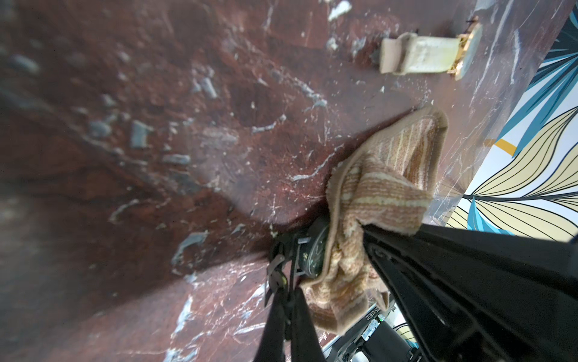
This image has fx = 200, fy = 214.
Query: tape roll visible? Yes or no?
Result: No.
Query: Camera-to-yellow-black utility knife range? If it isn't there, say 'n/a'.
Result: n/a
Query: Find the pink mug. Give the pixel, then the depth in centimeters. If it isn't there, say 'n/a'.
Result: n/a
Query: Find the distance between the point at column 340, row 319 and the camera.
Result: 13.1 centimetres.
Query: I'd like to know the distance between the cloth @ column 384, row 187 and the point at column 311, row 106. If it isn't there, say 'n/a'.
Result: 5.3 centimetres.
